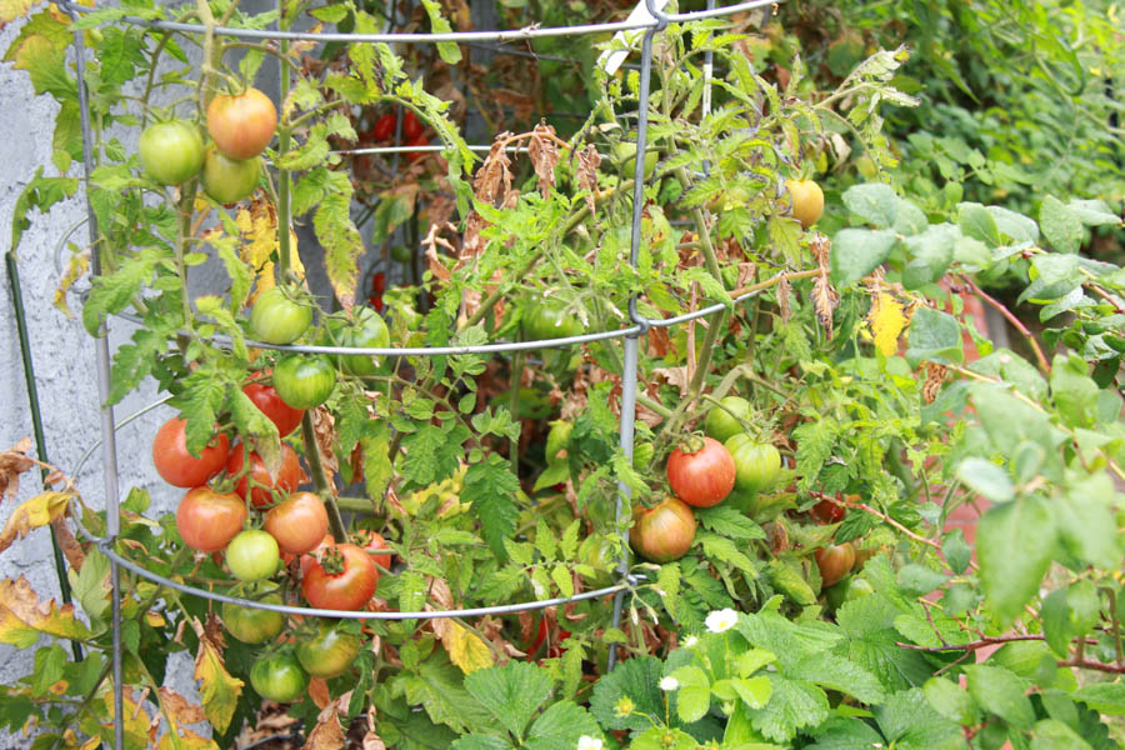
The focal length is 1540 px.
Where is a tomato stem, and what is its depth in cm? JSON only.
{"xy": [321, 479], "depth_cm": 138.4}
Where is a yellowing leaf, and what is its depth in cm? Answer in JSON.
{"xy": [215, 681], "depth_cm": 137.4}
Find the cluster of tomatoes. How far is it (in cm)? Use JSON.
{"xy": [273, 546], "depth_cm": 126.7}
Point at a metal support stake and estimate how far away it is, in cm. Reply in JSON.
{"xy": [631, 305], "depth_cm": 131.8}
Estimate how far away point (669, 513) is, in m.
1.346
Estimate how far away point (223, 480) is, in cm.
129.1
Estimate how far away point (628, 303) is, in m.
1.343
